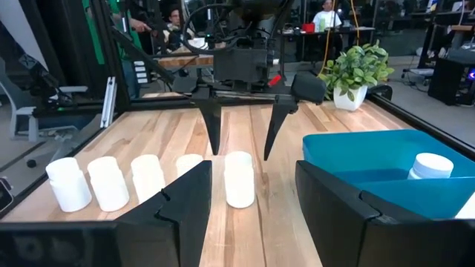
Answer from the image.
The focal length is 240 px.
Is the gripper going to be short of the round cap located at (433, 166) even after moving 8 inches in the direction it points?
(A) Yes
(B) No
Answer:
B
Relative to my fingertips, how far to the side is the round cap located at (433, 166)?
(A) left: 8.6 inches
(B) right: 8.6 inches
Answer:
B
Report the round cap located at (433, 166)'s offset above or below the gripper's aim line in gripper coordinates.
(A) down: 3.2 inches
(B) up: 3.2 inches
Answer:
A
